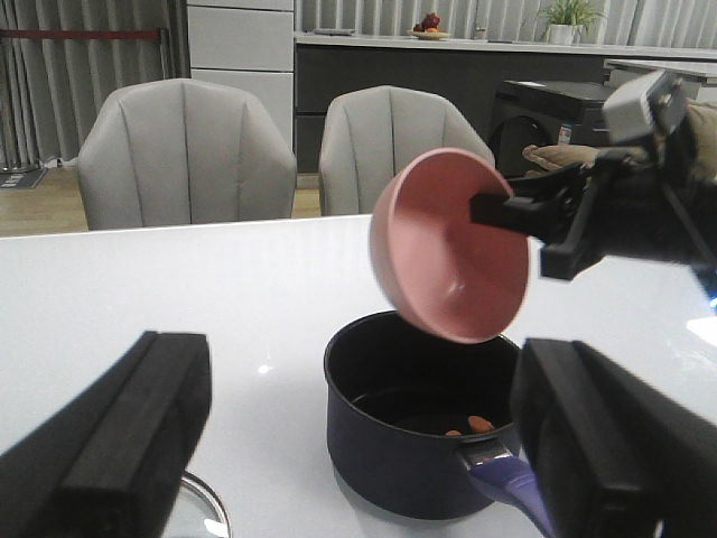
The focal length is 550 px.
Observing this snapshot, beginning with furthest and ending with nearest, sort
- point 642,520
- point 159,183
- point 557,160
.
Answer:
point 557,160 → point 159,183 → point 642,520

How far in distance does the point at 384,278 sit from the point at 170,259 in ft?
1.753

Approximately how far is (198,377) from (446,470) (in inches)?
12.87

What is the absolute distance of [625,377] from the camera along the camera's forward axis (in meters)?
0.082

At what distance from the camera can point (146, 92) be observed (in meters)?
1.301

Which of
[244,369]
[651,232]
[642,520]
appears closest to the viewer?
[642,520]

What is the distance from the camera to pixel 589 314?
28.00 inches

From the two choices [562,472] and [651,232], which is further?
[651,232]

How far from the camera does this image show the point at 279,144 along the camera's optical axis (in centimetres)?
131.8

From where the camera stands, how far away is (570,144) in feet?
6.680

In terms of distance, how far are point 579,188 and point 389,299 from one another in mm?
146

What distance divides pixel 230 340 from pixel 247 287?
0.126m

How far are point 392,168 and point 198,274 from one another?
819 mm

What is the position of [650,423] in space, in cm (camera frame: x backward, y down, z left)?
(-7.2, 2.3, -3.8)

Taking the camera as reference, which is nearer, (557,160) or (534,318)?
(534,318)

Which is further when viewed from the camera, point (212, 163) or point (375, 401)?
point (212, 163)

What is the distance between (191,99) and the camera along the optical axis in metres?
1.342

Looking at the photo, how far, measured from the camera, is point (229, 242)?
2.830 ft

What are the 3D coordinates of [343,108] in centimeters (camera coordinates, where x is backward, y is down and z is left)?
(-140.0, -34.6, 4.1)

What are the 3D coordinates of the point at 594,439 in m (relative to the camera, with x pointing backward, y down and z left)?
(-0.075, 0.026, -0.032)

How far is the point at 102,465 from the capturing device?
0.067m

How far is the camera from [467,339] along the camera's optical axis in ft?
1.175

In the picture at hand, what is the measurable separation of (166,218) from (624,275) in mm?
1011
